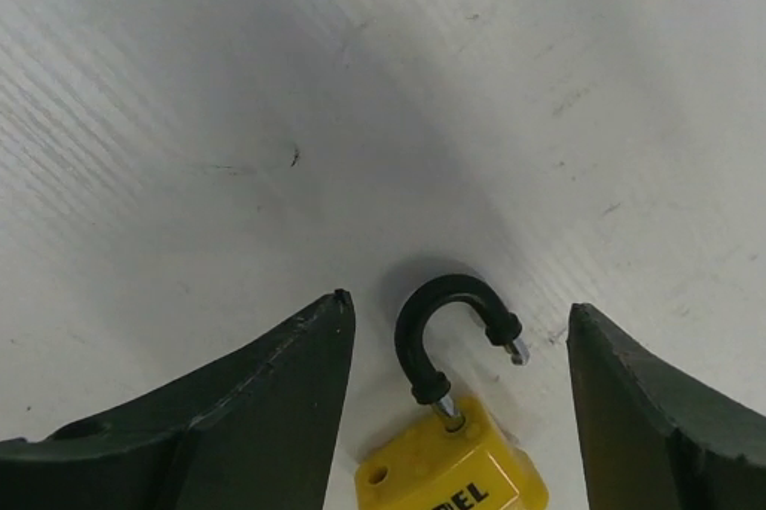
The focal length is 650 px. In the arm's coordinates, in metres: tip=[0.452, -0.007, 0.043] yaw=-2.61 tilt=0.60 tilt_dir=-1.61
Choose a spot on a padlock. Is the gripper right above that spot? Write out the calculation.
Padlock: at (449, 486)
Going straight down, the gripper lands at: (422, 258)
Error right in the picture ~ -0.001 m
Error up in the picture ~ -0.059 m
Picture right, in the arm's axes = (cos(yaw), sin(yaw)) = (cos(-2.61), sin(-2.61)) = (-0.862, -0.507)
Picture up, in the arm's axes = (-sin(yaw), cos(yaw)) = (0.507, -0.862)
Move = error right * picture right + error up * picture up = -0.001 * (-0.862, -0.507) + (-0.059) * (0.507, -0.862) = (-0.029, 0.051) m
Target = tip + move = (0.452, -0.007) + (-0.029, 0.051) = (0.423, 0.044) m
Distance to move = sqrt((-0.029)**2 + 0.051**2) = 0.059 m
Lined up (within 0.02 m)? 0.059 >= 0.02, so no
